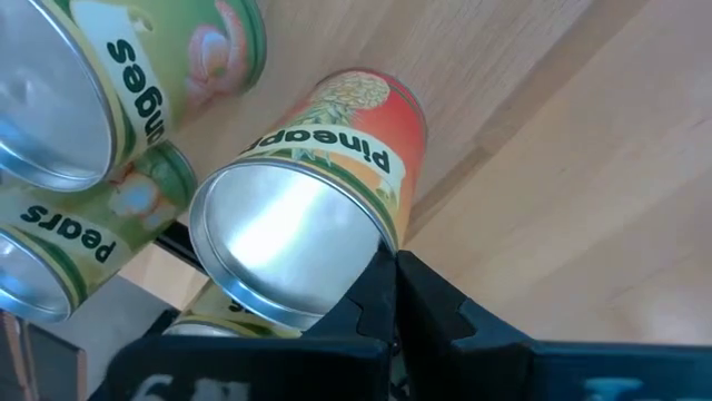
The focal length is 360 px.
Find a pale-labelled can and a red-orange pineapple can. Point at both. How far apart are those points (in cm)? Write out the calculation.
Pale-labelled can: pixel (117, 66), depth ≈ 10.2 cm
Red-orange pineapple can: pixel (297, 209), depth ≈ 11.8 cm
Difference in the image plane ≈ 6.4 cm
Depth difference = 11.8 - 10.2 = 1.6 cm
Total distance = √(difference in the image plane² + depth difference²) = √(6.4² + 1.6²) = 6.6 cm
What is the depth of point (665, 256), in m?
0.24
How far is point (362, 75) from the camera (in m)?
0.17
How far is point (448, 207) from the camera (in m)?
0.26
